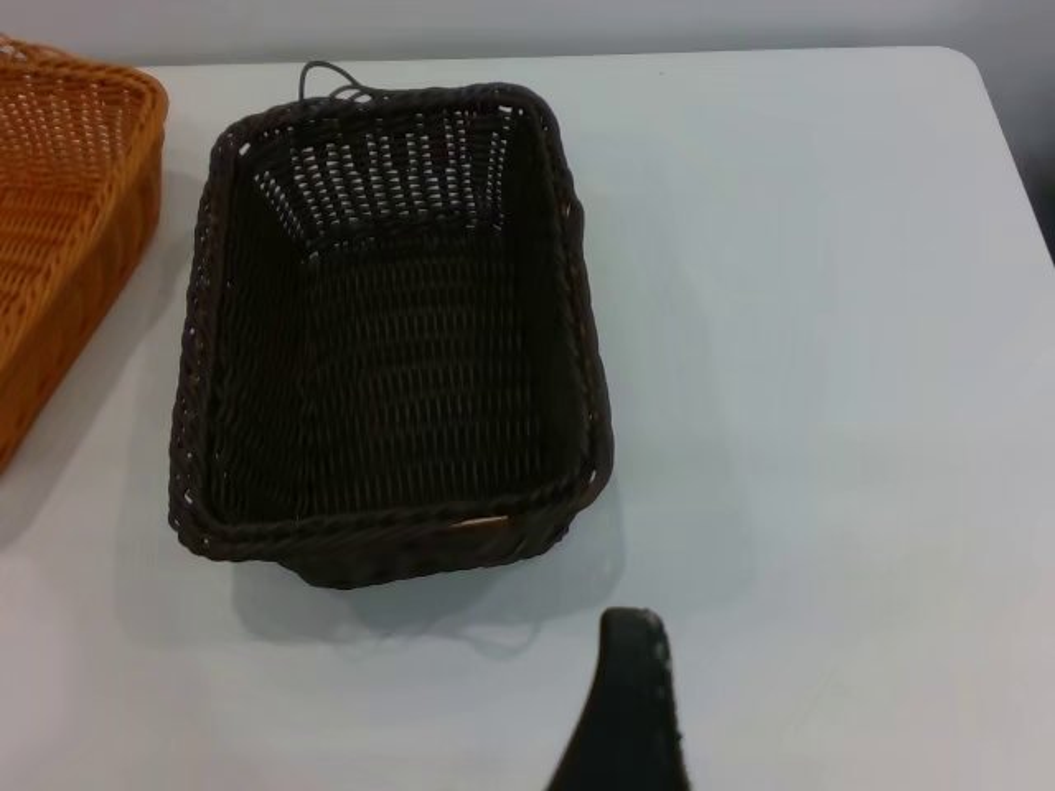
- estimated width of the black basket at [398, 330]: 205 mm
